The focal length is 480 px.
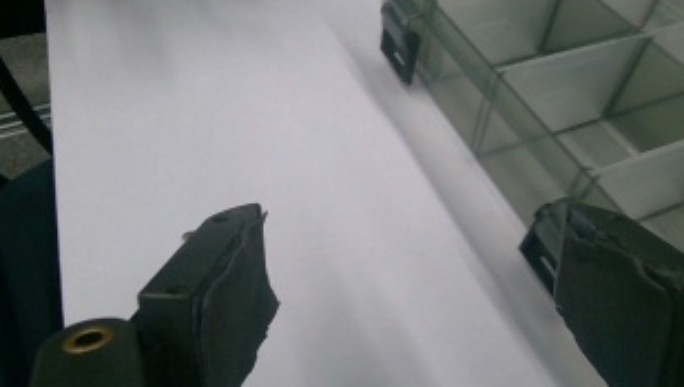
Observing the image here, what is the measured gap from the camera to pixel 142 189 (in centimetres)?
18.7

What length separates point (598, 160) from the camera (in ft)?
0.61

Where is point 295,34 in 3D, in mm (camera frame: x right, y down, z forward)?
(-23, -80, 247)

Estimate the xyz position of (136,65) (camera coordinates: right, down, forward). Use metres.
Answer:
(-0.098, -0.061, 0.235)

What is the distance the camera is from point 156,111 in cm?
21.4

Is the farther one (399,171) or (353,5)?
(353,5)

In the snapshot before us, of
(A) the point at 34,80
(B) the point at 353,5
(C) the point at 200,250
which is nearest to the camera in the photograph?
(C) the point at 200,250

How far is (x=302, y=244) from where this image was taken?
0.551 feet

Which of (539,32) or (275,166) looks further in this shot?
(539,32)

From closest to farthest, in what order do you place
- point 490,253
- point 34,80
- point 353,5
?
point 490,253, point 353,5, point 34,80

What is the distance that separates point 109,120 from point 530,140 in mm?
171

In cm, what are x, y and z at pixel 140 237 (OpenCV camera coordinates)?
(-7.1, 1.6, 17.2)

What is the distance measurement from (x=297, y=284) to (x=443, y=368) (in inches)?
2.09

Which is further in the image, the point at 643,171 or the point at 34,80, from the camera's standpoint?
the point at 34,80

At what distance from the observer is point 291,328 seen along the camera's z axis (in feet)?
0.49

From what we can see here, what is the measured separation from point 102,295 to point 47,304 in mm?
83

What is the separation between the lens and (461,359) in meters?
0.14

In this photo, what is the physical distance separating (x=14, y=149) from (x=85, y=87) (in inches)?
39.73

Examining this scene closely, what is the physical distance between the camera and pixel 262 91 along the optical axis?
8.66 inches

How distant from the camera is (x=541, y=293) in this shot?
0.499ft

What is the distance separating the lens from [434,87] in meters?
0.20

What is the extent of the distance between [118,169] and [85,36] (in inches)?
3.94

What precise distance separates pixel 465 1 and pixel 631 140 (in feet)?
0.29
